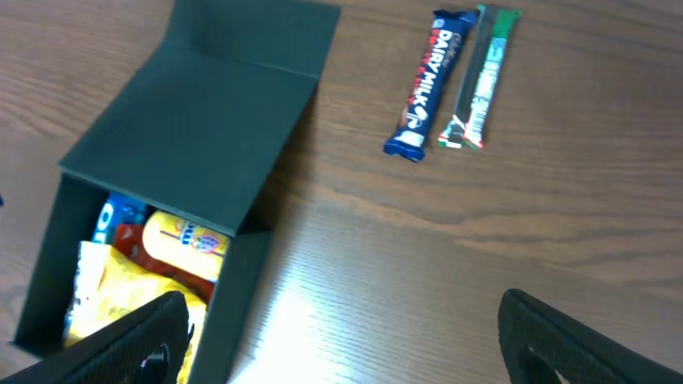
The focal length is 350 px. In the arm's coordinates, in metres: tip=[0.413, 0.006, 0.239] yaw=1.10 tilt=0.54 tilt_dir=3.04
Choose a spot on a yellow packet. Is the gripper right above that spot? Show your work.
Yellow packet: at (117, 287)
Going straight down, the gripper lands at: (393, 243)
Error right in the picture ~ -0.256 m
Error up in the picture ~ -0.043 m
Picture right, in the arm's axes = (cos(yaw), sin(yaw)) = (cos(1.10), sin(1.10)) = (0.454, 0.891)
Picture up, in the arm's axes = (-sin(yaw), cos(yaw)) = (-0.891, 0.454)
Move = error right * picture right + error up * picture up = -0.256 * (0.454, 0.891) + (-0.043) * (-0.891, 0.454) = (-0.078, -0.248) m
Target = tip + move = (0.413, 0.006) + (-0.078, -0.248) = (0.335, -0.242) m
Distance to move = sqrt((-0.078)**2 + (-0.248)**2) = 0.260 m
Lined up (within 0.02 m)? 0.260 >= 0.02, so no
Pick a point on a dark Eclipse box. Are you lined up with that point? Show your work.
Dark Eclipse box: at (178, 148)
Going straight down, the gripper lands at: (393, 243)
Error right in the picture ~ -0.197 m
Error up in the picture ~ 0.089 m
Picture right, in the arm's axes = (cos(yaw), sin(yaw)) = (cos(1.10), sin(1.10)) = (0.454, 0.891)
Picture up, in the arm's axes = (-sin(yaw), cos(yaw)) = (-0.891, 0.454)
Move = error right * picture right + error up * picture up = -0.197 * (0.454, 0.891) + 0.089 * (-0.891, 0.454) = (-0.169, -0.135) m
Target = tip + move = (0.413, 0.006) + (-0.169, -0.135) = (0.244, -0.129) m
Distance to move = sqrt((-0.169)**2 + (-0.135)**2) = 0.216 m
Lined up (within 0.02 m)? 0.216 >= 0.02, so no
